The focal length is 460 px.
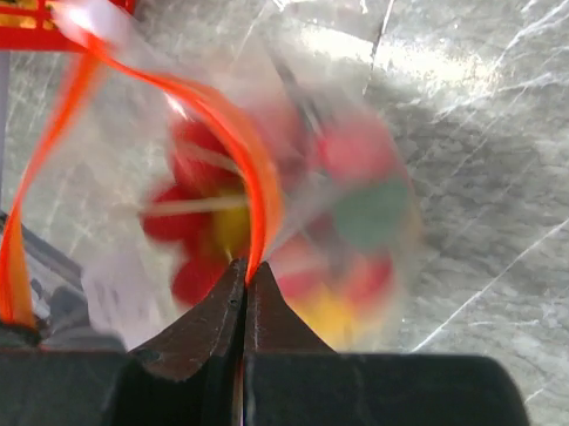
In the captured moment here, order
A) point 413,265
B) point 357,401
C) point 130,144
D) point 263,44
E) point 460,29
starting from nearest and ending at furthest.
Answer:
point 357,401, point 460,29, point 413,265, point 263,44, point 130,144

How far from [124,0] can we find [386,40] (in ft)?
0.906

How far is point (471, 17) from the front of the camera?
32.2cm

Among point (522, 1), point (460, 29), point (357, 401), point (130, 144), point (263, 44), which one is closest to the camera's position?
point (357, 401)

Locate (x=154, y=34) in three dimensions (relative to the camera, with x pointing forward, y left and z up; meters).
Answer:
(0.471, 0.135, 0.185)

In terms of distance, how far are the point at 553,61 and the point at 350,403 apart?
1.108ft

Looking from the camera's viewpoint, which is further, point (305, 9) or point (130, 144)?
point (130, 144)

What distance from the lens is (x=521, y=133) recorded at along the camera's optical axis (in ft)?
1.042

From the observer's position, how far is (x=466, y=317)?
0.354 m

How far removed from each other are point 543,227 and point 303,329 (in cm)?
28.7

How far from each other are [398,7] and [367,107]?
75 millimetres

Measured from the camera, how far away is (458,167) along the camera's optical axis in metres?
0.341

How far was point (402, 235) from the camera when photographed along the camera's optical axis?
37.0 cm

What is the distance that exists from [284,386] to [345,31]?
0.375m

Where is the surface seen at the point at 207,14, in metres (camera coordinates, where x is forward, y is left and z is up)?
(0.434, 0.074, 0.189)

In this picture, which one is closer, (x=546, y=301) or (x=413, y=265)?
(x=546, y=301)

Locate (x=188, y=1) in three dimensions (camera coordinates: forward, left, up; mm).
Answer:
(442, 94, 205)

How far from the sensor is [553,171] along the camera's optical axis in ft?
1.022

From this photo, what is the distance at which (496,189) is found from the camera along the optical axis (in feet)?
1.084

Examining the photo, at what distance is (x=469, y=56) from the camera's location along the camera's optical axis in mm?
327

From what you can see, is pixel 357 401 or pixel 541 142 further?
pixel 541 142

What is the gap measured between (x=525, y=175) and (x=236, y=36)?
26.9 cm

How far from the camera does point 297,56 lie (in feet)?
1.292
